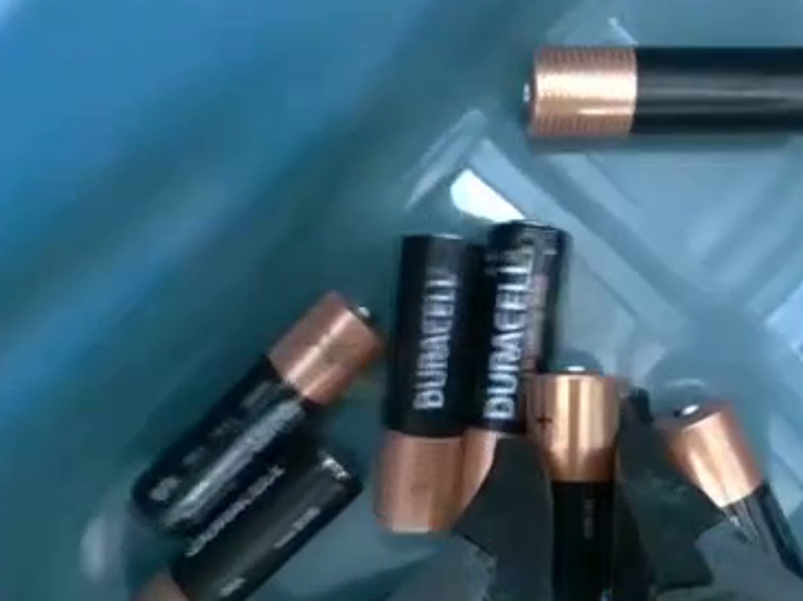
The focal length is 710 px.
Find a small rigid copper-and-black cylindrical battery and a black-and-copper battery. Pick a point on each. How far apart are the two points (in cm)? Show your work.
Small rigid copper-and-black cylindrical battery: at (442, 259), depth ≈ 11.5 cm
Black-and-copper battery: at (606, 91), depth ≈ 11.3 cm
Offset across the image ≈ 3.7 cm
Depth offset = 11.5 - 11.3 = 0.2 cm
Distance = √(offset across the image² + depth offset²) = √(3.7² + 0.2²) = 3.7 cm
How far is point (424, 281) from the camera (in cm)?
11.5
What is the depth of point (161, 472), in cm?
11.7
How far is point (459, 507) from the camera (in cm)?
11.9
